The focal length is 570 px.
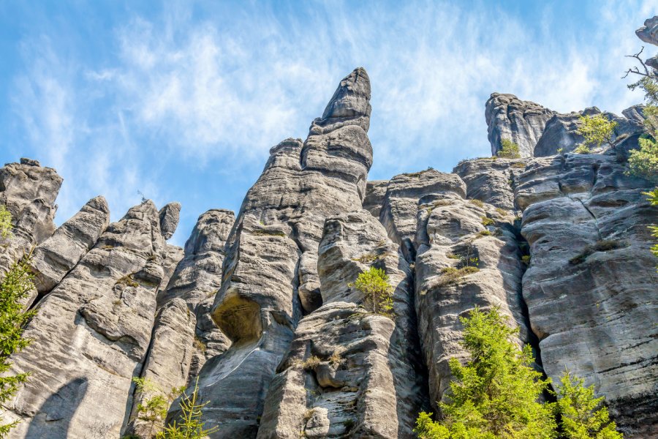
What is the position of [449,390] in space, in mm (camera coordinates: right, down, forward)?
(5706, 8051, 26828)

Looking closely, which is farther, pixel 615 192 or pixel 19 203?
pixel 19 203

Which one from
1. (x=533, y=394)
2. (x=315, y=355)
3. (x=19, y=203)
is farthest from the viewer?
(x=19, y=203)

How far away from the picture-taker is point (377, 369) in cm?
2816

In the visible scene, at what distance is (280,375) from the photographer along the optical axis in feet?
99.7

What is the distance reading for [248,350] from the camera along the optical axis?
1490 inches

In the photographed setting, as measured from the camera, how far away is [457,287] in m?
32.2

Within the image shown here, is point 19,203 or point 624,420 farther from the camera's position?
point 19,203

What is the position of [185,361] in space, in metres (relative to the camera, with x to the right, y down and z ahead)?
(-11.28, 11.16, 44.66)

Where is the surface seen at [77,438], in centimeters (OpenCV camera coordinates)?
(-1640, 1430, 3716)

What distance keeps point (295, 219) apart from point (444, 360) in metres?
24.3

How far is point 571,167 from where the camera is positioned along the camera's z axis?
45.2 meters

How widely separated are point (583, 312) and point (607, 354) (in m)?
2.91

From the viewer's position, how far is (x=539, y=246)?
34969mm

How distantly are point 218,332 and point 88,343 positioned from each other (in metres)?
11.1

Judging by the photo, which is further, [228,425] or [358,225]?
[358,225]

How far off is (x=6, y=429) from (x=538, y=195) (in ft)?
122

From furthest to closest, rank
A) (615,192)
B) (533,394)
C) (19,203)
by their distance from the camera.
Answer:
1. (19,203)
2. (615,192)
3. (533,394)

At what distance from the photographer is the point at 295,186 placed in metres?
55.6

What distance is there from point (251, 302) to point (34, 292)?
1805cm

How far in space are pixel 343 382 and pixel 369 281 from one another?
7.08 metres

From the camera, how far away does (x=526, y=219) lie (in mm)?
38594

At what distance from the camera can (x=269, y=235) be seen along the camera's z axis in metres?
45.8
